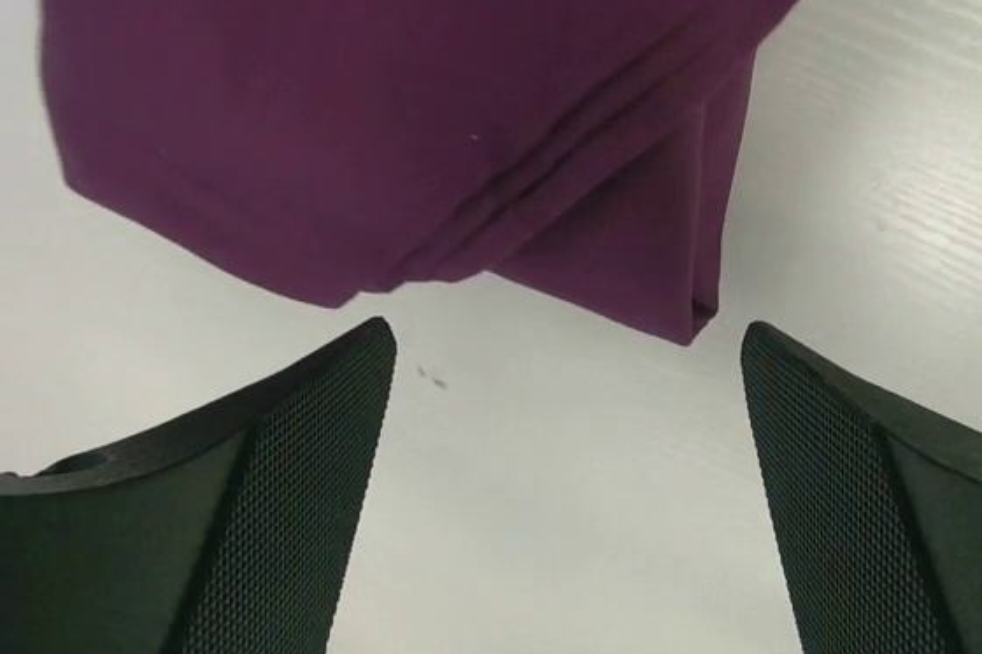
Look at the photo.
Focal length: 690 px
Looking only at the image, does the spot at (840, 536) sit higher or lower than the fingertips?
Lower.
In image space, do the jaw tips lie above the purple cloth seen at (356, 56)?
No.
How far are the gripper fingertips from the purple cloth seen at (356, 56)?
Around 9.4 centimetres.
